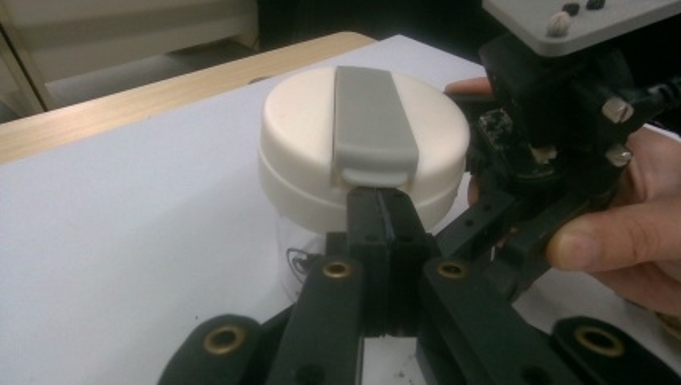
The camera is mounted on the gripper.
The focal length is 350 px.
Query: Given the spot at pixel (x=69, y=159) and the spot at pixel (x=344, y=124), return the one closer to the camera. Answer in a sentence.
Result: Of the two, the spot at pixel (x=69, y=159) and the spot at pixel (x=344, y=124), the one nearest the camera is the spot at pixel (x=344, y=124).
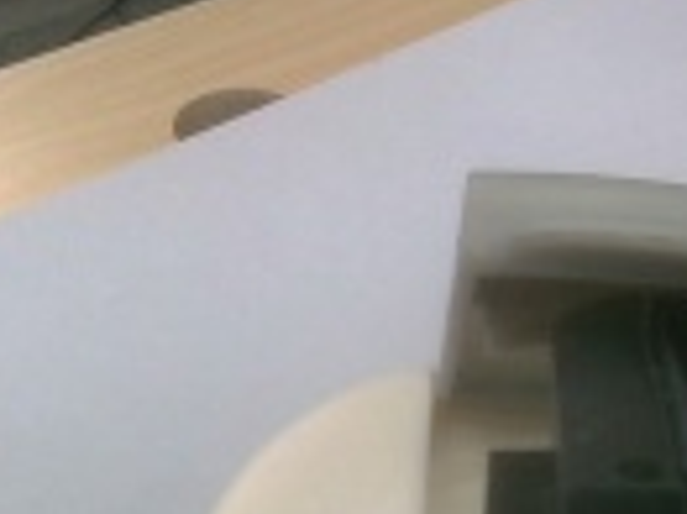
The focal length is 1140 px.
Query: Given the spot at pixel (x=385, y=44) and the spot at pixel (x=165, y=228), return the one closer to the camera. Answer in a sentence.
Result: Of the two, the spot at pixel (x=385, y=44) and the spot at pixel (x=165, y=228), the one nearest the camera is the spot at pixel (x=165, y=228).
